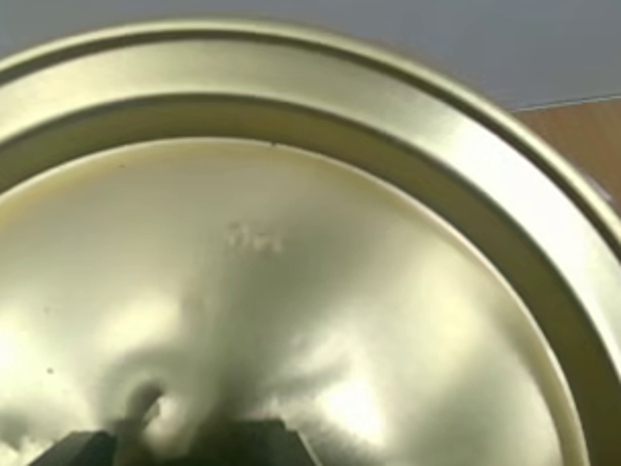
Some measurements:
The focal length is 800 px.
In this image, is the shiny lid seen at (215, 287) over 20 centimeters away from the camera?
No
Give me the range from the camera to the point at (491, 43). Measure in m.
Roughly 0.373 meters
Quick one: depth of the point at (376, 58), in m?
Roughly 0.137 meters
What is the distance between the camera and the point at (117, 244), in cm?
Roughly 13.8 centimeters
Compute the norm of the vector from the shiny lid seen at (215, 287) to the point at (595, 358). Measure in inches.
Roughly 2.6 inches
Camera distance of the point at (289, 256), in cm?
Roughly 13.9 centimeters
